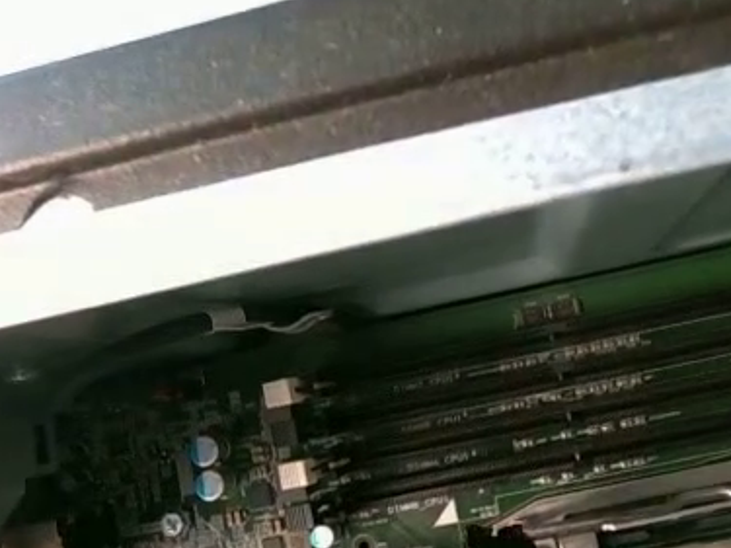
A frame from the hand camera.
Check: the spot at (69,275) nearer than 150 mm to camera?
Yes.
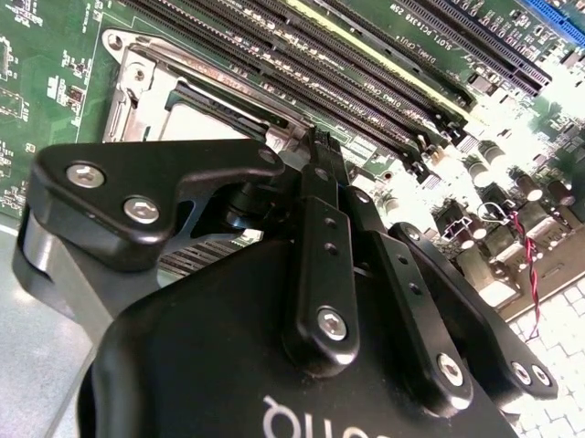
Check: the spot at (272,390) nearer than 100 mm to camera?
Yes.
